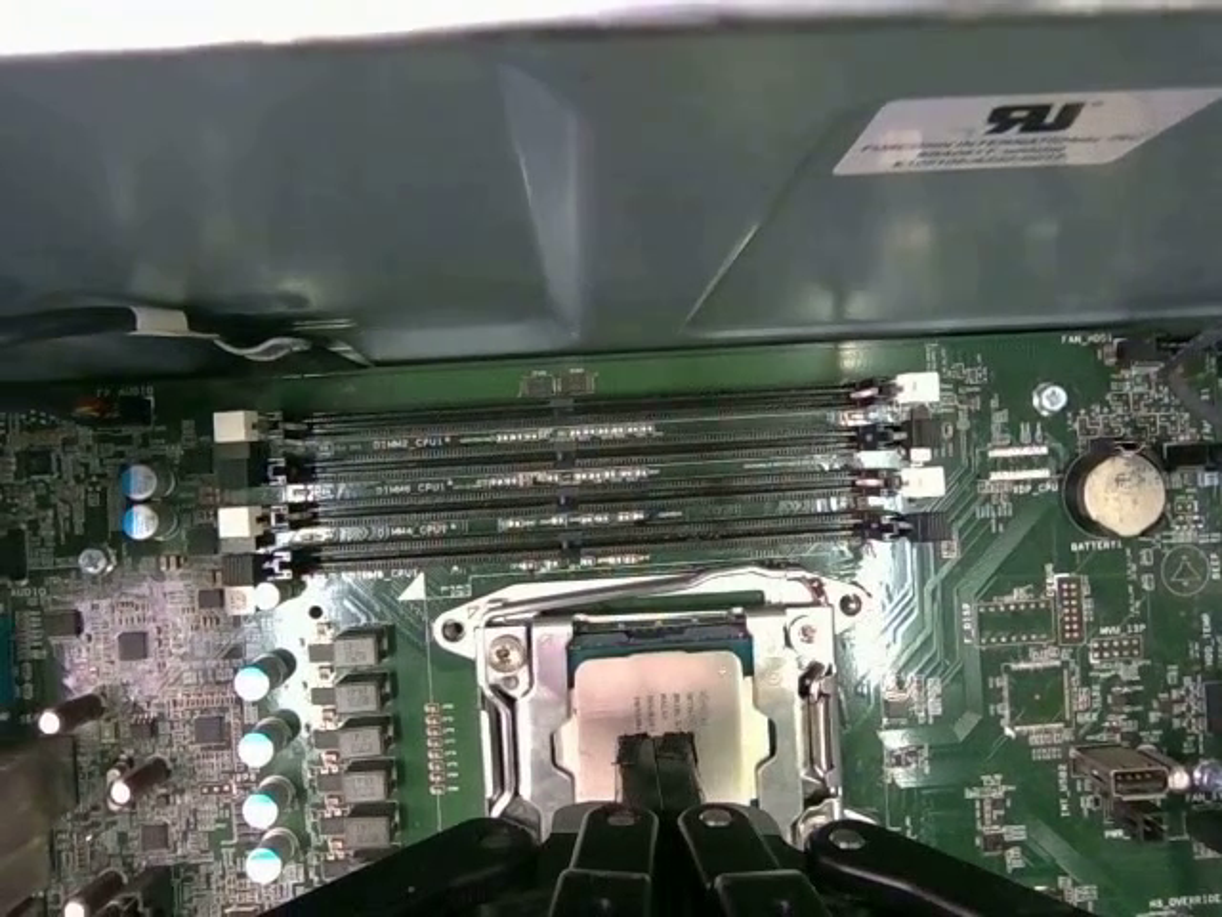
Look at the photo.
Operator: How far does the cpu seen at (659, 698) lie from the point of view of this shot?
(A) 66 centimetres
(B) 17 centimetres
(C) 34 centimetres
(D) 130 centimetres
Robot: (B) 17 centimetres
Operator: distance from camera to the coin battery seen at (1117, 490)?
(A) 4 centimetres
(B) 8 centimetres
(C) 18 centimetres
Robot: (C) 18 centimetres
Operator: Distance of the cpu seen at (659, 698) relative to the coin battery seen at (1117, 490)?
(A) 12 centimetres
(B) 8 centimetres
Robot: (A) 12 centimetres
